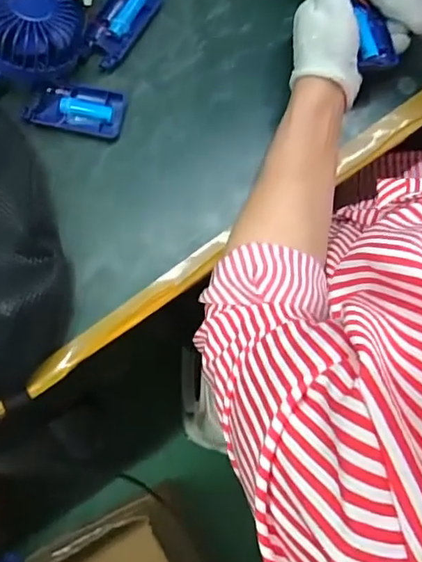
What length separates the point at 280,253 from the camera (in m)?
0.400

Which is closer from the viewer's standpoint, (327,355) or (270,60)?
(327,355)

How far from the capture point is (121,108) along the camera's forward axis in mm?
468

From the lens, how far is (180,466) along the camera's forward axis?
3.411 ft

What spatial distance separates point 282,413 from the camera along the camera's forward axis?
0.820ft

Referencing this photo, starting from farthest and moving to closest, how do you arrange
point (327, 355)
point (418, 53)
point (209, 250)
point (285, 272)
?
point (418, 53) > point (209, 250) > point (285, 272) > point (327, 355)

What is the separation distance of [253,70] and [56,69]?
0.597ft

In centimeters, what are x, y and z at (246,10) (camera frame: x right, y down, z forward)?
(3.5, -26.4, 49.8)

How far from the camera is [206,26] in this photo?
0.495 m

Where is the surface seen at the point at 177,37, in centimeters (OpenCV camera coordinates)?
(-3.2, -23.5, 48.8)

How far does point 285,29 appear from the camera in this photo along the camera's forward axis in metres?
0.494

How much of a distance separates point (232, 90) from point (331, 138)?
115mm

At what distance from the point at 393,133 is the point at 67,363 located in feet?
1.164

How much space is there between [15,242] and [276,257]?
0.209 meters

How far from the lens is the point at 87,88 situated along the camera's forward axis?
468 mm

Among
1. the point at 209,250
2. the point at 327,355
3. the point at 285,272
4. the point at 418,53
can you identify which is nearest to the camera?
the point at 327,355

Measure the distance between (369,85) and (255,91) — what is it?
10.4 centimetres

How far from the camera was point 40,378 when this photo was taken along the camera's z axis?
1.433ft

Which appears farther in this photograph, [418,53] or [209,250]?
[418,53]

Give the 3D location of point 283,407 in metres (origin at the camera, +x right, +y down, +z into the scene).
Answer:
(0.034, 0.059, 0.251)

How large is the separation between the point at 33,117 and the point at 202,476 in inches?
31.18

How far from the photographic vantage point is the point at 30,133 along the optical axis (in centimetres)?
46.1
